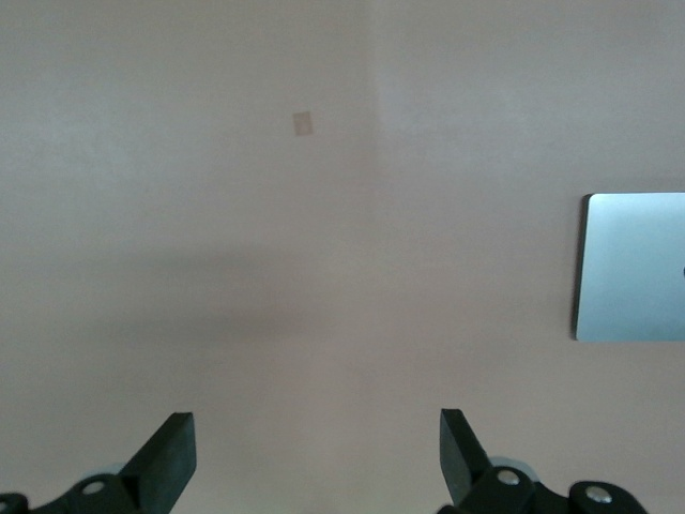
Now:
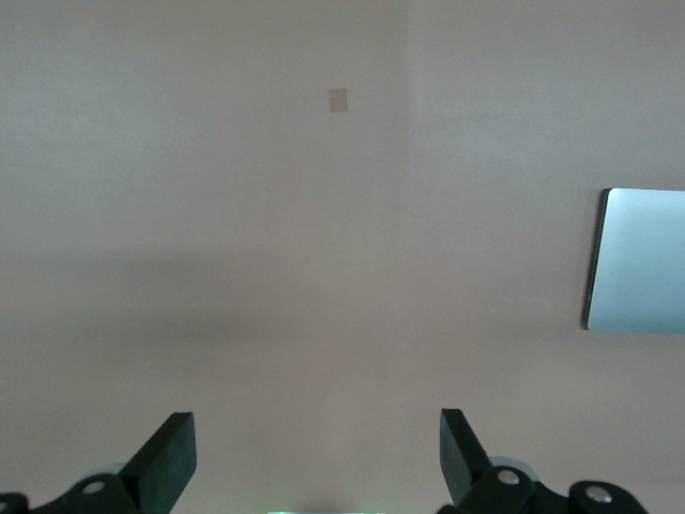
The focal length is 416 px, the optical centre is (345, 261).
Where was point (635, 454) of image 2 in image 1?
[636, 465]
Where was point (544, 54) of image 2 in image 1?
[511, 61]
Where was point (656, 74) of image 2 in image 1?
[632, 73]
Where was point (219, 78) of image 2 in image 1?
[185, 111]
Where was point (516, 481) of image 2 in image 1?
on the gripper
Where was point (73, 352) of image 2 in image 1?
[66, 383]
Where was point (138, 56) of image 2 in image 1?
[105, 95]
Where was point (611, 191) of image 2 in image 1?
[592, 197]
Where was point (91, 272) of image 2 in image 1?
[77, 306]
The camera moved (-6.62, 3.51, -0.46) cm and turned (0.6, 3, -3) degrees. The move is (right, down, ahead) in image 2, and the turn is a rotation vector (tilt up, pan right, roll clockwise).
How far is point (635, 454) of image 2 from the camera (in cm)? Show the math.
In image 1: (636, 465)
Lens distortion: small
Without the rotation = (636, 465) rotated by (-0.6, -3, 3) degrees = (595, 477)
Parallax in x = 595 - 635 = -40 px
Pixels from centre = 595 - 345 = 250 px
Depth = (focal length * move right - pixels from centre * move ahead) / parallax = (416 * (-6.62) - 250 * (-0.46)) / (-40) = (-2753.92 - (-115)) / (-40) = -2638.92 / (-40) = 66.0 cm
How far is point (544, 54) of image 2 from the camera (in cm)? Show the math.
In image 1: (511, 61)
Lens distortion: small
Without the rotation = (511, 61) rotated by (-0.6, -3, 3) degrees = (495, 78)
Parallax in x = 495 - 544 = -49 px
Pixels from centre = 495 - 345 = 150 px
Depth = (focal length * move right - pixels from centre * move ahead) / parallax = (416 * (-6.62) - 150 * (-0.46)) / (-49) = (-2753.92 - (-69)) / (-49) = -2684.92 / (-49) = 54.8 cm
